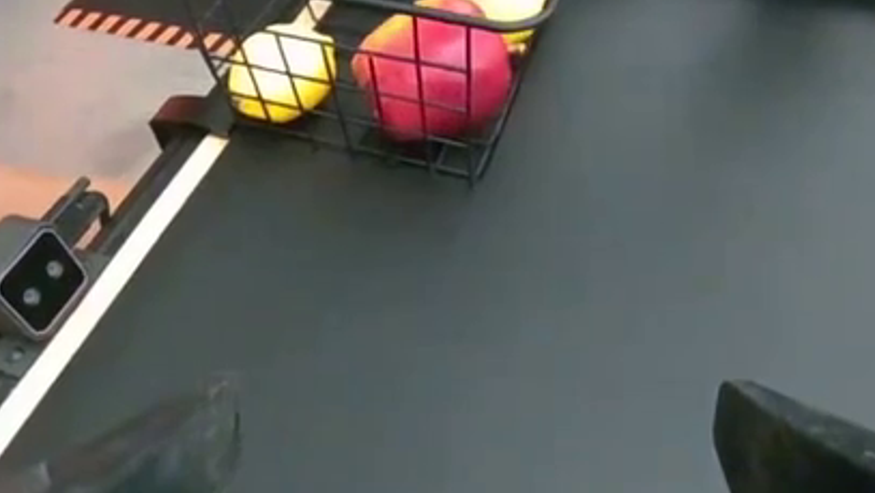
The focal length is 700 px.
How far away is the lemon located at <280, 78> from the hand's fingertips?
~35.5 cm.
How far away is the red fruit located at <428, 65> from the hand's fingertips?
~28.0 cm.
